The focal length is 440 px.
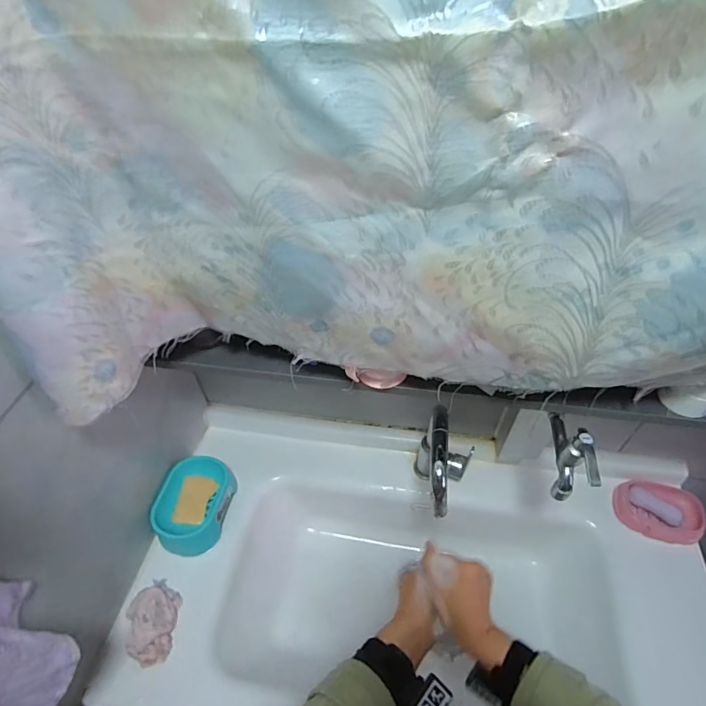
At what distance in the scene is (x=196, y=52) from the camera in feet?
1.092

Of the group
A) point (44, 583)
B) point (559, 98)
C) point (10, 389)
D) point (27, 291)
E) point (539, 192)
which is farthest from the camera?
point (44, 583)

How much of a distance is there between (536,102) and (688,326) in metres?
0.233

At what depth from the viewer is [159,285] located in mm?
509

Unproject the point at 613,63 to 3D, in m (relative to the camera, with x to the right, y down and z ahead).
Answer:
(0.166, -0.182, 0.294)

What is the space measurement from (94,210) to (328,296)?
0.234m

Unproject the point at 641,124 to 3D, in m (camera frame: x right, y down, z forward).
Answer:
(0.199, -0.155, 0.314)

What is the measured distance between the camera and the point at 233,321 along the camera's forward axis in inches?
20.92

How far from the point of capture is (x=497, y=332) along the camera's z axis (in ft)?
1.447

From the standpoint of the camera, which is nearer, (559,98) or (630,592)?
(559,98)

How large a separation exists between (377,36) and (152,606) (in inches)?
28.96

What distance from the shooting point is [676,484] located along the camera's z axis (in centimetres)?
75.6

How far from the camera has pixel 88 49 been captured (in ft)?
1.180

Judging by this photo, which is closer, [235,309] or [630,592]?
[235,309]

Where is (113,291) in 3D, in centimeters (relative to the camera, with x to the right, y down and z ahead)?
(-25.4, -6.2, 47.6)

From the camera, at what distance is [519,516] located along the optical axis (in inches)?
31.27

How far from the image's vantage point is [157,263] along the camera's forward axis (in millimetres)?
493

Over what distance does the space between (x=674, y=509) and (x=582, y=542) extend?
156 millimetres

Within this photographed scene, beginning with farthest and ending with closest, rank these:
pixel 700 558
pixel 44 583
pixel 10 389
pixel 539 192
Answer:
pixel 700 558
pixel 44 583
pixel 10 389
pixel 539 192

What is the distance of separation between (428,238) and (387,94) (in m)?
0.117

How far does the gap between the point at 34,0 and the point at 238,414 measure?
68.8cm

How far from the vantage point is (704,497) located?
40.57 inches

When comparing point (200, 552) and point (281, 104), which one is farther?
point (200, 552)
